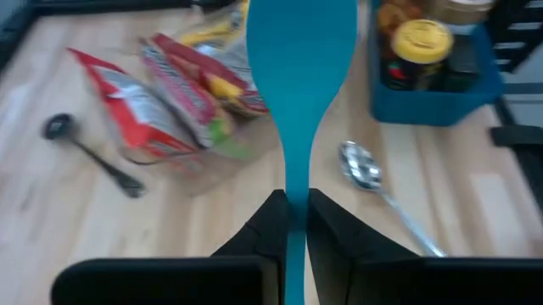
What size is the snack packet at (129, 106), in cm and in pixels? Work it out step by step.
Physical size ~ 12.7 cm
Opposite edges: (81, 52), (171, 154)
Apparent size = sqrt((171 - 81)**2 + (154 - 52)**2) = 136 px
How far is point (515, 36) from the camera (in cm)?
51.0
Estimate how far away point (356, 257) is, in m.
0.058
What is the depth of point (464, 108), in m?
0.296
